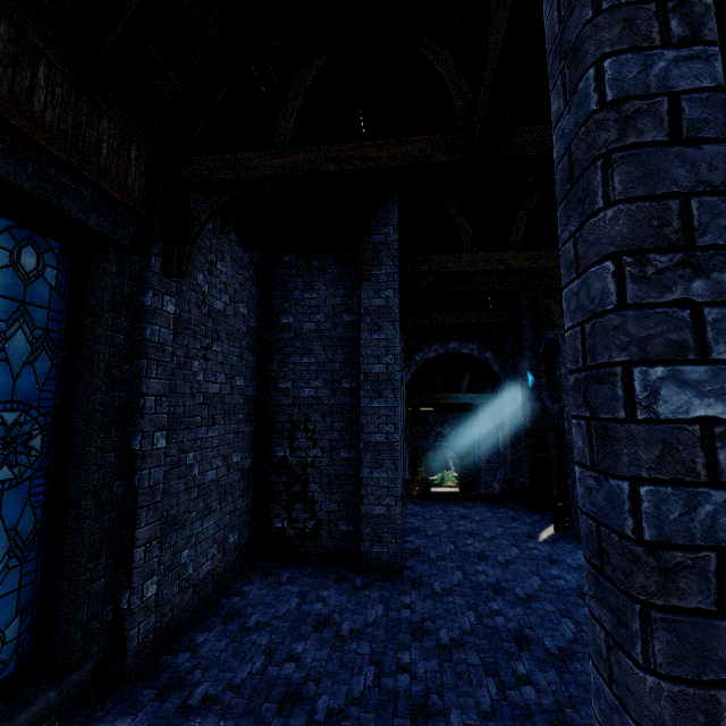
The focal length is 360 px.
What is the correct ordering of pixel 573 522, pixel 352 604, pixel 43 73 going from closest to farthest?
pixel 43 73 → pixel 352 604 → pixel 573 522

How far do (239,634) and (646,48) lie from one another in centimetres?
729

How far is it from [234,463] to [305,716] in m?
4.28

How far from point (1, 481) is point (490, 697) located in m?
5.83

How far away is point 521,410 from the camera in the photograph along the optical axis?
1486cm

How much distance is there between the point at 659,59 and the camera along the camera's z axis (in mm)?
1392

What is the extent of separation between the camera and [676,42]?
54.7 inches

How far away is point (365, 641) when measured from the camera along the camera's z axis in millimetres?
5309

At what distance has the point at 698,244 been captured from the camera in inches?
50.9

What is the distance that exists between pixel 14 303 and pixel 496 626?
7617 mm

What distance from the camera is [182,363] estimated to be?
5691 millimetres

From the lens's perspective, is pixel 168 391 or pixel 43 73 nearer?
pixel 43 73

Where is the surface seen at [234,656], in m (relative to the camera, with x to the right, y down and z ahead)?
(-1.77, 4.03, 4.99)

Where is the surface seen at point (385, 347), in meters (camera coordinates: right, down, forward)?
(0.49, -0.34, 7.98)

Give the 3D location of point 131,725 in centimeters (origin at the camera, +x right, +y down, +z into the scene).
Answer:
(-250, 390, 391)

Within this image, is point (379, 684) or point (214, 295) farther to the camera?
point (214, 295)

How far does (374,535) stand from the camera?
297 inches

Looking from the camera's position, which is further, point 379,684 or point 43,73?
point 379,684

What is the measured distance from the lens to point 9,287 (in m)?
3.66

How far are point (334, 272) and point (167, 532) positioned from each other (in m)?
6.11

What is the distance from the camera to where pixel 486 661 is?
4.89 meters

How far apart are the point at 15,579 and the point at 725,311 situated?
231 inches

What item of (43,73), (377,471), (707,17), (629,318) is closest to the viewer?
(629,318)
